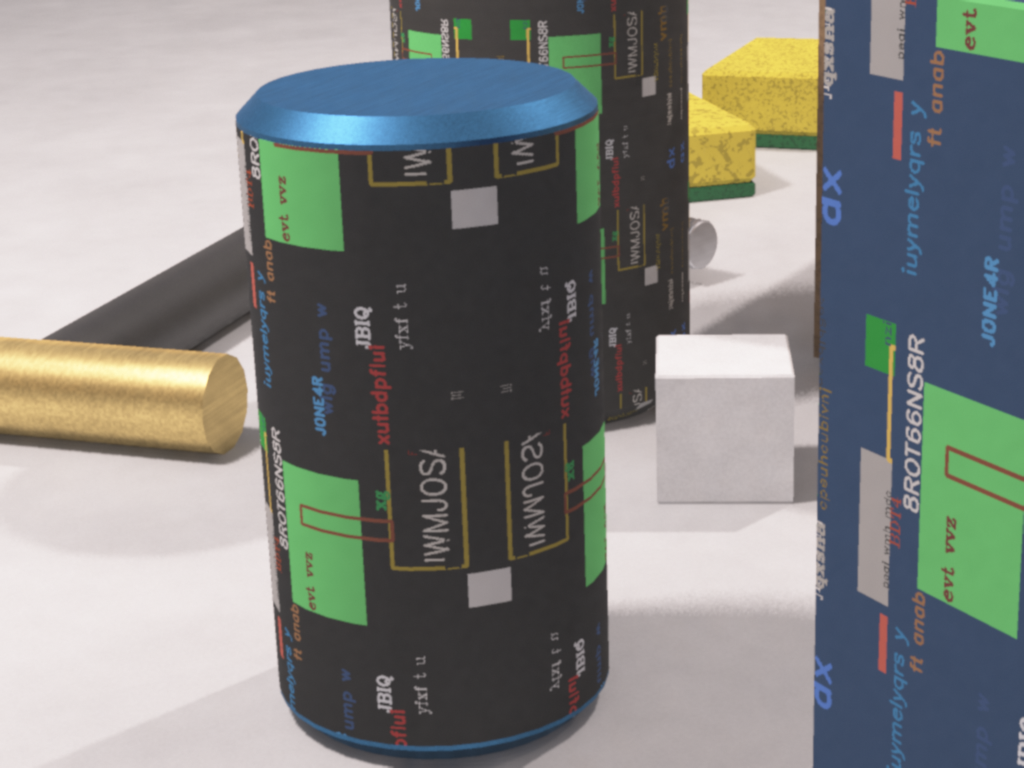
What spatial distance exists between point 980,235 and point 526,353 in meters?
0.168

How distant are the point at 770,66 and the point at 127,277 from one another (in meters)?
0.316

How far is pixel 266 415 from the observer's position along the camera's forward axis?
0.372 metres

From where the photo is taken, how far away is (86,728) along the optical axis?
0.395 meters

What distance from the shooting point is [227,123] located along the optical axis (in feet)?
3.176

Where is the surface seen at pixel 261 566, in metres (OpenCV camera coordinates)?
(-0.058, 0.042, 0.467)

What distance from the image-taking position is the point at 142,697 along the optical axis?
1.334 feet

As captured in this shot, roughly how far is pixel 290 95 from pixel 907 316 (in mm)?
182

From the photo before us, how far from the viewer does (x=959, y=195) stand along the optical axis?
0.193 m

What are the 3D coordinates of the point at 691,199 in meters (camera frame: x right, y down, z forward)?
(0.070, -0.072, 0.785)

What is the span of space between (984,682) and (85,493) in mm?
348

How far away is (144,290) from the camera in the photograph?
599 millimetres

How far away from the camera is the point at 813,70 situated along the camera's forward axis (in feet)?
2.840

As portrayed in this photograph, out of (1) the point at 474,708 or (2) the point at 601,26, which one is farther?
(2) the point at 601,26

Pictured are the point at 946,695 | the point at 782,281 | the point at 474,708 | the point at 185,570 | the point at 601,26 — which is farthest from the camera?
the point at 782,281

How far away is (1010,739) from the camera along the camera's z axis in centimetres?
20.2
